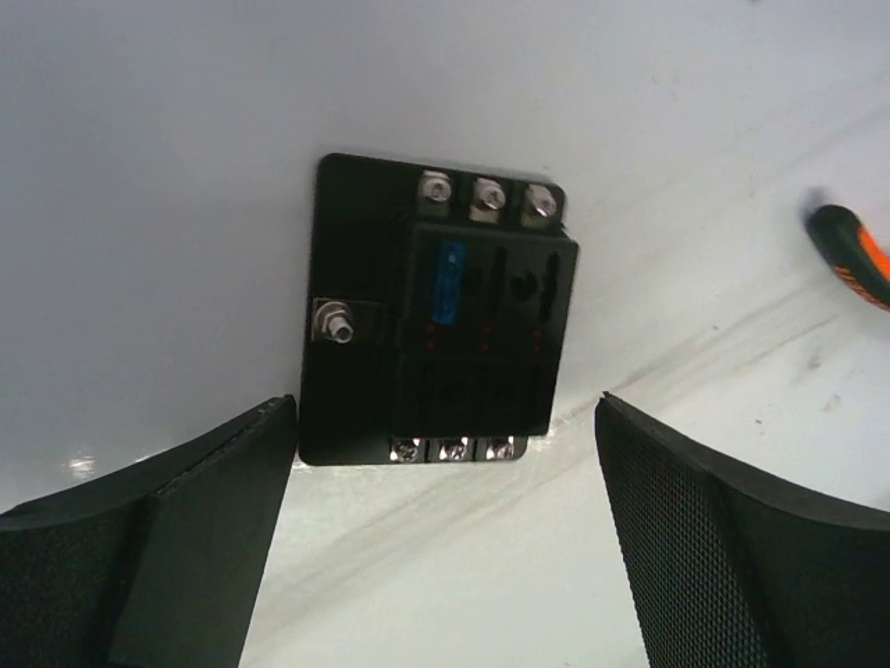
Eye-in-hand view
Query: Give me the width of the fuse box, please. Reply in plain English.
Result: About 6.9 cm.
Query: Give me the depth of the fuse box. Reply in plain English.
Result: Maybe 13.7 cm.
